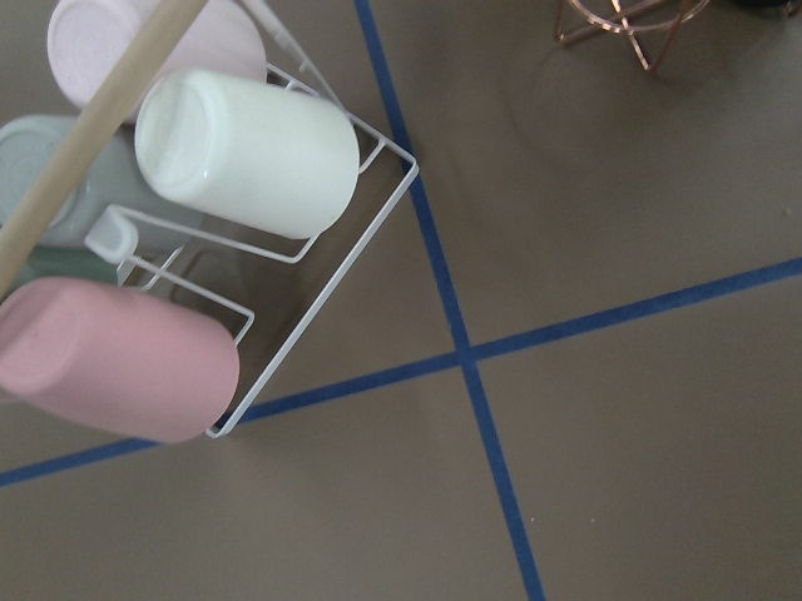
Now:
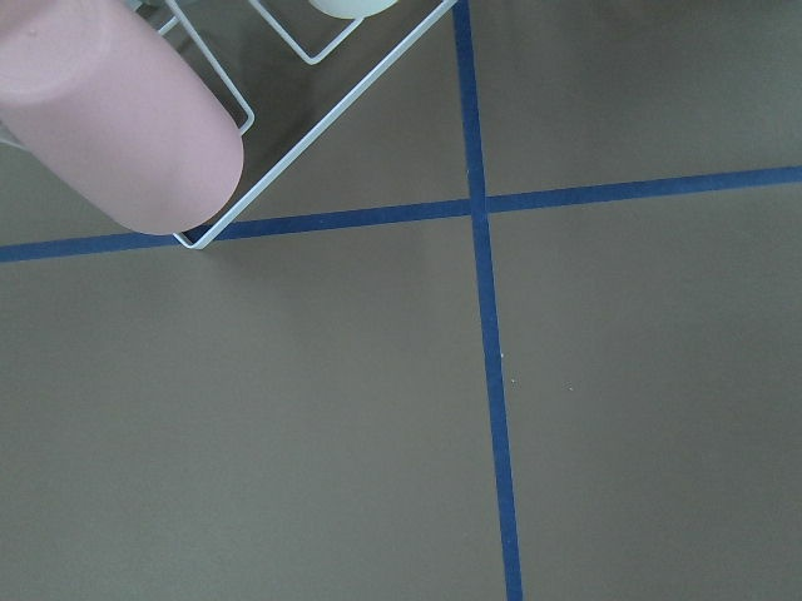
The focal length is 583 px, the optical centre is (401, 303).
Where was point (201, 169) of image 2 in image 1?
[197, 390]
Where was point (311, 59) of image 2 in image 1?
[293, 258]
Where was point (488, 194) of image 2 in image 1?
[472, 344]
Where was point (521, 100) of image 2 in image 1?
[487, 254]
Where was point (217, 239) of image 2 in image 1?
[239, 423]
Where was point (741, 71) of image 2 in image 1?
[693, 187]
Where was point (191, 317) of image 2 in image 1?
[225, 498]
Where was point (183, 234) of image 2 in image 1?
[210, 425]
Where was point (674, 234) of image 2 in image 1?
[662, 353]
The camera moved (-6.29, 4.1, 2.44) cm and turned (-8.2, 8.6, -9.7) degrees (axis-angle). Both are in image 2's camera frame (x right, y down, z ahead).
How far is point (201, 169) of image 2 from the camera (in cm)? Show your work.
Same point in image 1: (197, 390)
Lens distortion: small
With the camera's turn undone = (197, 390) rotated by (8.2, -8.6, 9.7) degrees = (89, 264)
Parallax in x = 89 − 201 = -112 px
Pixels from centre = 89 − 401 = -312 px
Depth = (focal length × move right − pixels from centre × move ahead) ÷ parallax = (583 × (-6.29) − (-312) × 2.44) ÷ (-112) = (-3667.07 − (-761.28)) ÷ (-112) = -2905.79 ÷ (-112) = 25.9 cm
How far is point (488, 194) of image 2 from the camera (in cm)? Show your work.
Same point in image 1: (472, 344)
Lens distortion: small
With the camera's turn undone = (472, 344) rotated by (8.2, -8.6, 9.7) degrees = (384, 265)
Parallax in x = 384 − 488 = -104 px
Pixels from centre = 384 − 401 = -17 px
Depth = (focal length × move right − pixels from centre × move ahead) ÷ parallax = (583 × (-6.29) − (-17) × 2.44) ÷ (-104) = (-3667.07 − (-41.48)) ÷ (-104) = -3625.59 ÷ (-104) = 34.9 cm
